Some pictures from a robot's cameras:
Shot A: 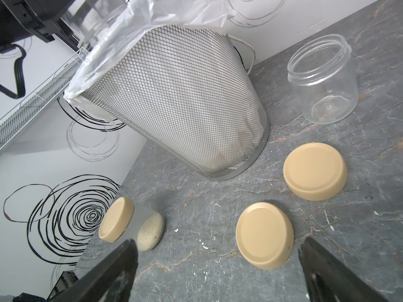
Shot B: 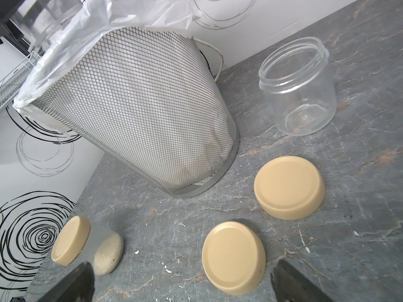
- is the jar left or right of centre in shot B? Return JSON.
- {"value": "right"}
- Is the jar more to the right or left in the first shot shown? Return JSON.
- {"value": "right"}
